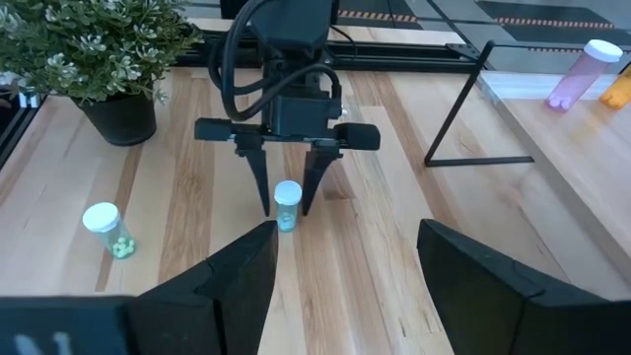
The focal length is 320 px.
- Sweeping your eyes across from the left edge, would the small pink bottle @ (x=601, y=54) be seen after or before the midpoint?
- After
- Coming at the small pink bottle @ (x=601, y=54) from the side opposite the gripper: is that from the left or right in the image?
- Right
